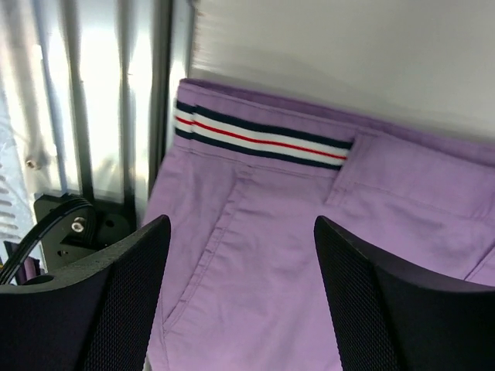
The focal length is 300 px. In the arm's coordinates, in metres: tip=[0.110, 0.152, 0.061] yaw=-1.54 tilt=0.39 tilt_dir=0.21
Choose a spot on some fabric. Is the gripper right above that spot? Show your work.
Fabric: at (258, 164)
Spot straight below the gripper: (247, 182)
Gap right in the picture ≈ 0.007 m
Gap up in the picture ≈ 0.012 m
Picture right, in the arm's axes = (cos(yaw), sin(yaw)) = (cos(-1.54), sin(-1.54)) = (0.031, -1.000)
Picture up, in the arm's axes = (-sin(yaw), cos(yaw)) = (1.000, 0.031)
Move = gap right * picture right + gap up * picture up = 0.007 * (0.031, -1.000) + 0.012 * (1.000, 0.031) = (0.012, -0.007) m
New position = tip + move = (0.110, 0.152) + (0.012, -0.007) = (0.122, 0.145) m
Distance to move = sqrt(0.012^2 + (-0.007)^2) = 0.014 m
Lined up (within 0.02 m)? 0.014 < 0.02, so yes
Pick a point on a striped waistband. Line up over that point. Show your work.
Striped waistband: at (199, 124)
Spot straight below the gripper: (247, 182)
Gap right in the picture ≈ -0.026 m
Gap up in the picture ≈ 0.037 m
Picture right, in the arm's axes = (cos(yaw), sin(yaw)) = (cos(-1.54), sin(-1.54)) = (0.031, -1.000)
Picture up, in the arm's axes = (-sin(yaw), cos(yaw)) = (1.000, 0.031)
Move = gap right * picture right + gap up * picture up = -0.026 * (0.031, -1.000) + 0.037 * (1.000, 0.031) = (0.036, 0.027) m
New position = tip + move = (0.110, 0.152) + (0.036, 0.027) = (0.146, 0.179) m
Distance to move = sqrt(0.036^2 + 0.027^2) = 0.045 m
Lined up before moving (within 0.02 m)? 0.045 >= 0.02, so no
